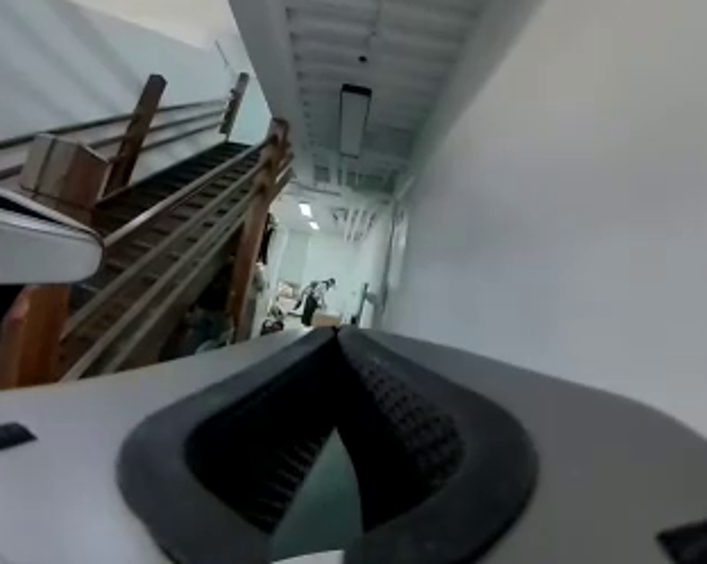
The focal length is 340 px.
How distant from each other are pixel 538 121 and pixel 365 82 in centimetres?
177.5

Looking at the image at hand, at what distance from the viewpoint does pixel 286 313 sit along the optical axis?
406.4 centimetres

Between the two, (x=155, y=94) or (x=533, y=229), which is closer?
(x=533, y=229)

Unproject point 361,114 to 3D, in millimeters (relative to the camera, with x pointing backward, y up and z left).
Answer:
(-2123, 1127, -61)

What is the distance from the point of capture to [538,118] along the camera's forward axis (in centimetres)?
86.1

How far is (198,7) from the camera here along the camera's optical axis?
2329mm

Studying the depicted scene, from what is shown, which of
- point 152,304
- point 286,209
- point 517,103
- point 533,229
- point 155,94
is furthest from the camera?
point 286,209

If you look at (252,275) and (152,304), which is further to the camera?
(252,275)

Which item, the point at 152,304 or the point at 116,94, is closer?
the point at 152,304

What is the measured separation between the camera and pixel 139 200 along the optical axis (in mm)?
2664

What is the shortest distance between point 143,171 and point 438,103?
9.886ft

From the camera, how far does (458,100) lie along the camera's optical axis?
171.9cm

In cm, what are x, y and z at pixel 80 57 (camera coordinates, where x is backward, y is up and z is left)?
(-173.3, 150.9, 208.7)

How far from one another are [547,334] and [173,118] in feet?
13.097

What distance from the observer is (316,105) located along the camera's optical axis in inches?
106.37

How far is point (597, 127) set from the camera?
60.5cm

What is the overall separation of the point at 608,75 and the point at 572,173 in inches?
9.47

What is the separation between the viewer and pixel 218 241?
2.243 m

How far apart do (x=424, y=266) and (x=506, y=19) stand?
145.2 centimetres

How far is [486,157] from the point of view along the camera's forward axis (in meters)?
1.282

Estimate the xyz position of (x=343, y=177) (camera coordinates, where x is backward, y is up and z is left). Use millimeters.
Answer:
(-3678, 1146, 111)

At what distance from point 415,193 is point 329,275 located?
1.729 meters

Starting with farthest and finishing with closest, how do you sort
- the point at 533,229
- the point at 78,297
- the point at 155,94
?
the point at 155,94 → the point at 78,297 → the point at 533,229
